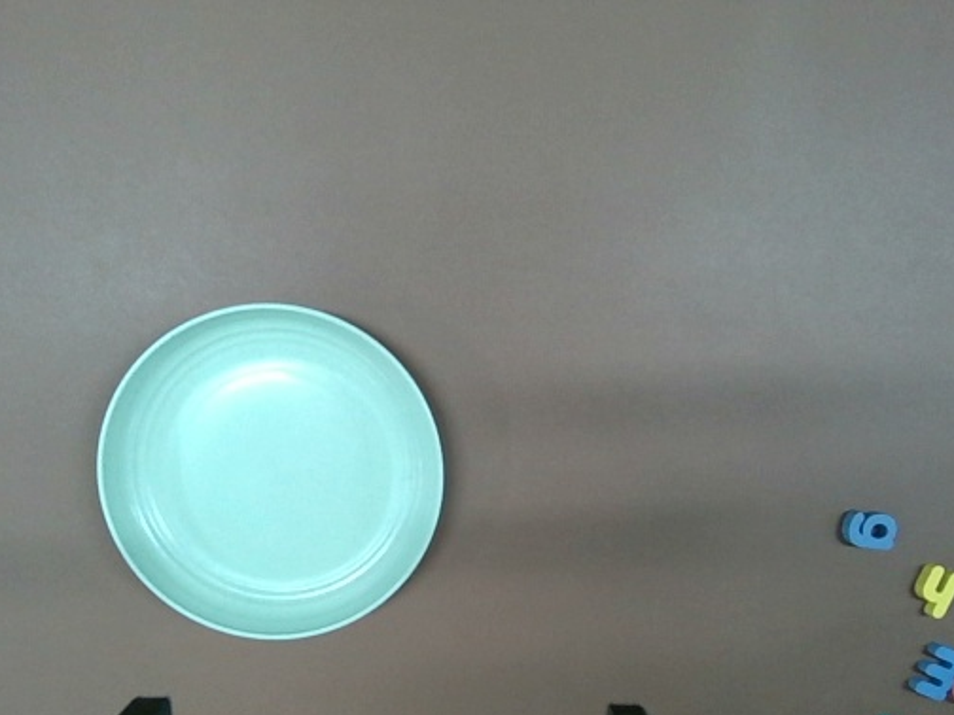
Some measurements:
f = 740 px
(1) Can you estimate how wide the blue plate actually is? Roughly is fine. Tell me briefly.
Solution: Somewhere near 198 mm.
(2) Estimate how far from the lens the blue plate is. Roughly is fine. Tell me briefly.
Solution: 447 mm, roughly.
